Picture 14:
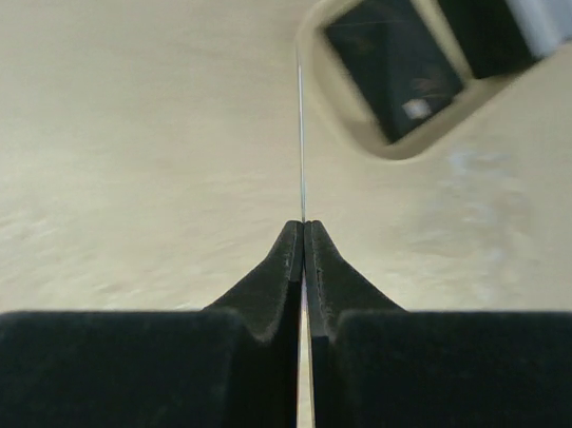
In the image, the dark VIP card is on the right.
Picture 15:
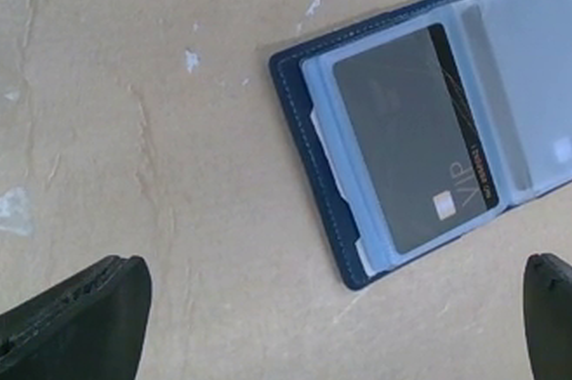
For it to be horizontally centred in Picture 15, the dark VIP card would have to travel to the left.
